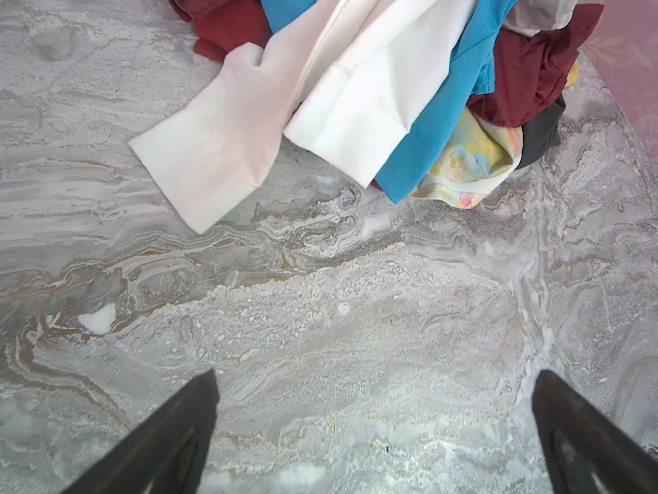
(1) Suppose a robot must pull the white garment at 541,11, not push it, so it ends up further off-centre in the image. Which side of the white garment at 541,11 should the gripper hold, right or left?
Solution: Right.
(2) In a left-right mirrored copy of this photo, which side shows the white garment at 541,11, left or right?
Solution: Left.
